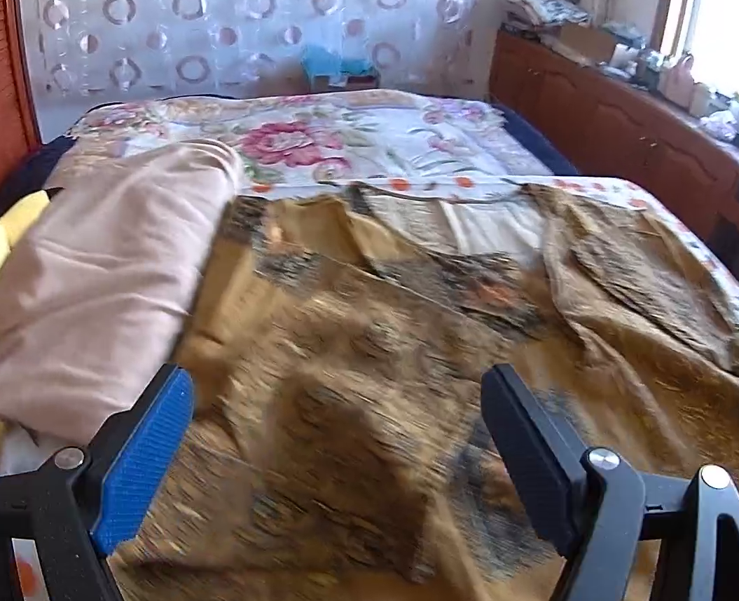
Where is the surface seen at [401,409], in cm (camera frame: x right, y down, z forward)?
(1.7, 5.5, 21.3)

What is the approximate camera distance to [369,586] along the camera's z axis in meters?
0.154

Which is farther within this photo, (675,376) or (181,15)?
(181,15)

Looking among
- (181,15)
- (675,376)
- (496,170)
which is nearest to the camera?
(675,376)

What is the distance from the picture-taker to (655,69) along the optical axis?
4.496 ft

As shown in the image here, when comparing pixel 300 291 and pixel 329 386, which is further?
pixel 300 291

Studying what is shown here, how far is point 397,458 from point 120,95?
2004 mm

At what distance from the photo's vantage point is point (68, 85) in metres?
1.395

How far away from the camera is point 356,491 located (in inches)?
6.98

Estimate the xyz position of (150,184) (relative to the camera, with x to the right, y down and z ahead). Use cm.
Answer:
(-15.3, -8.0, 26.7)

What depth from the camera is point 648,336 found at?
26.7 cm

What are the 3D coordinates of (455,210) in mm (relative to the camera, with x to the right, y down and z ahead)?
(77, -79, 371)

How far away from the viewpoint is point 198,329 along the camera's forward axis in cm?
21.8

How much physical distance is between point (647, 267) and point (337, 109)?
1.060 metres

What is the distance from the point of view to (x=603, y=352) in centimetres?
25.9

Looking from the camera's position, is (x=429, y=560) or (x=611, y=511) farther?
(x=429, y=560)

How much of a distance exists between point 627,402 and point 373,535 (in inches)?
7.11

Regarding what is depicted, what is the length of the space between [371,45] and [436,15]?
0.358 meters

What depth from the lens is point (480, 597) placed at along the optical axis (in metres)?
0.148

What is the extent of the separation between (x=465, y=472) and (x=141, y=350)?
17.4 cm

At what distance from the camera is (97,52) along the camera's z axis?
1.360 metres

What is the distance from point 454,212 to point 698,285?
10.50 inches

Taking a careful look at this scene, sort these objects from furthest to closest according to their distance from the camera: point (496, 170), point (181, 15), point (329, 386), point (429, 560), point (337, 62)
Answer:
point (337, 62)
point (181, 15)
point (496, 170)
point (329, 386)
point (429, 560)
